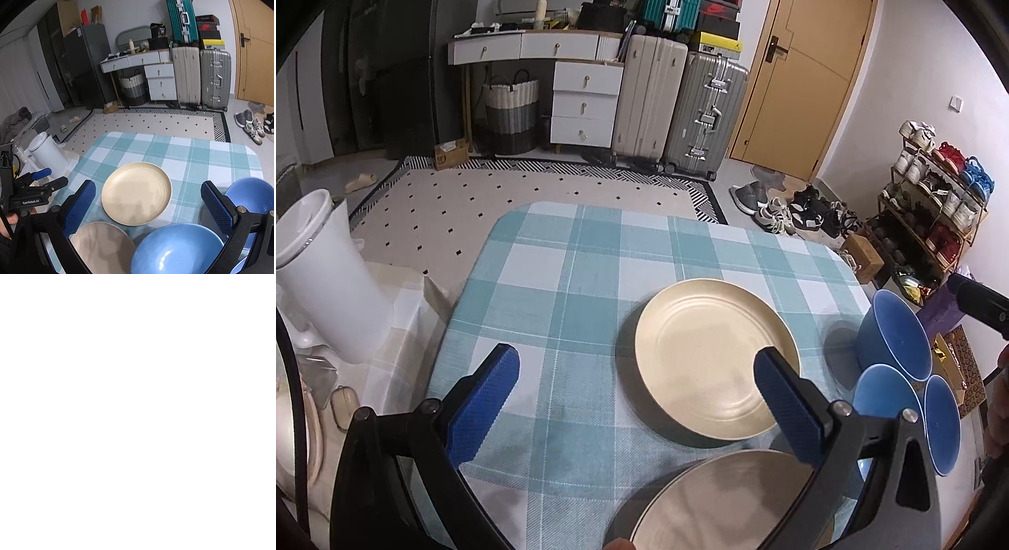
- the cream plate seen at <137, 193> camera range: 378mm
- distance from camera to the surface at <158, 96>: 1776mm
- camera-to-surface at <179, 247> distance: 211mm
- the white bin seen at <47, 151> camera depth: 572mm
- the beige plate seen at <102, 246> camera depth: 255mm
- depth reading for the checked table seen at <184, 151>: 466mm
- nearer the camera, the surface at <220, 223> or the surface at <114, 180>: the surface at <220, 223>
